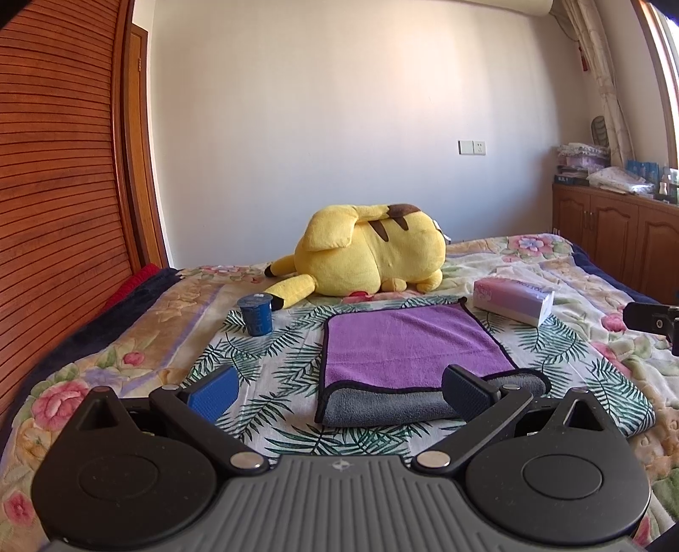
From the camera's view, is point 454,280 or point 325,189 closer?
point 454,280

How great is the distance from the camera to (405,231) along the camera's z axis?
0.737 m

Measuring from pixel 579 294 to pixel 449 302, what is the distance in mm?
376

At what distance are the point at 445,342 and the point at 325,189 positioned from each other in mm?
1363

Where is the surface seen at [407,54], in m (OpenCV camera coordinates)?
(0.354, -1.330, 1.353)

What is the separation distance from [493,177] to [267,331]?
1.615 metres

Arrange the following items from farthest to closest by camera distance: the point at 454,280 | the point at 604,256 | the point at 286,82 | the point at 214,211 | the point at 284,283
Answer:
the point at 214,211 → the point at 286,82 → the point at 604,256 → the point at 454,280 → the point at 284,283

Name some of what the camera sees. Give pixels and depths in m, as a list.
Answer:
- blue cup (255, 315): 0.545 m
- palm-leaf printed cloth (271, 365): 0.468 m
- yellow plush toy (373, 259): 0.741 m

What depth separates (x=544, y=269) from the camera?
803 millimetres

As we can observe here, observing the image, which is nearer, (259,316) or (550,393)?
(550,393)

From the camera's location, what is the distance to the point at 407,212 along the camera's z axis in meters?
0.758

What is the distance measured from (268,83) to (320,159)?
1.789 ft

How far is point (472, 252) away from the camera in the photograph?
0.978m

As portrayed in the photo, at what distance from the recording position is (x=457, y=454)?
0.061m

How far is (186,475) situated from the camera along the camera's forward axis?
0.051m

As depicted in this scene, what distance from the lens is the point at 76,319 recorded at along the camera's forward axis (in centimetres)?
53.4

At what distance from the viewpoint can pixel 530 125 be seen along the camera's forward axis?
145.3cm

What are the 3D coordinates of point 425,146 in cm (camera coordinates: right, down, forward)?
(44.8, -80.4, 155.2)
